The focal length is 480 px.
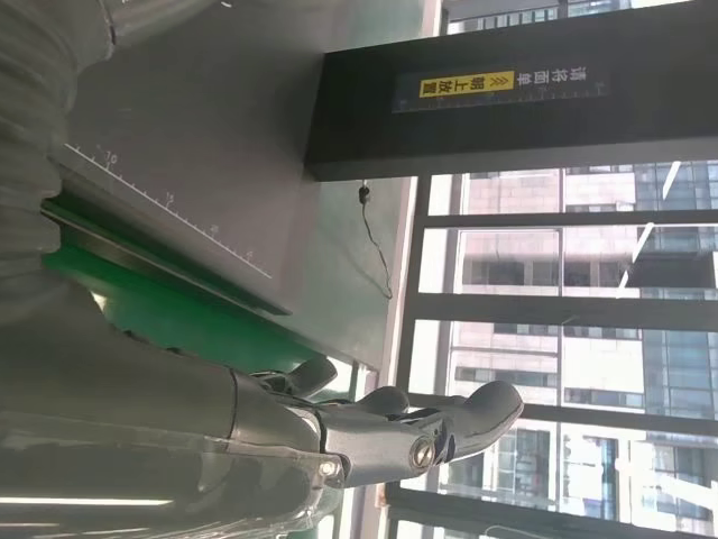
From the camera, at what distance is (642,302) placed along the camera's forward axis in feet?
9.800

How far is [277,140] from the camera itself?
0.455 metres

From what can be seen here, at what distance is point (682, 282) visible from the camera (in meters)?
2.919

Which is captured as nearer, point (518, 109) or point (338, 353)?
point (518, 109)

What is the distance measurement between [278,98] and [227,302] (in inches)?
7.70

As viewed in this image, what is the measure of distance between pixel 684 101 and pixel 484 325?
3.134 meters

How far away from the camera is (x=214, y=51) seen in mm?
374

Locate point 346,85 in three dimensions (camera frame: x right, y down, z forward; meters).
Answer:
(-0.013, -0.194, 0.515)

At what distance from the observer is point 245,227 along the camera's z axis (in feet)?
1.351

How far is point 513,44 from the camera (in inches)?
18.00

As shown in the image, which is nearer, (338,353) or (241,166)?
(241,166)

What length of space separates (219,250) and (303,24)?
267 mm

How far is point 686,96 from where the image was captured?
1.237ft

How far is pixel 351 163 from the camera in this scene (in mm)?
485

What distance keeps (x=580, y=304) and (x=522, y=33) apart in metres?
3.052

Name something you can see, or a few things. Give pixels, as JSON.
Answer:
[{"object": "thin dark cable", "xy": [375, 244]}]

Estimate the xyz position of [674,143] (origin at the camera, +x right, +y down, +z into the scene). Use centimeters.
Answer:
(25.6, -10.2, 37.4)

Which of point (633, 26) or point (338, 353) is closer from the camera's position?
point (633, 26)
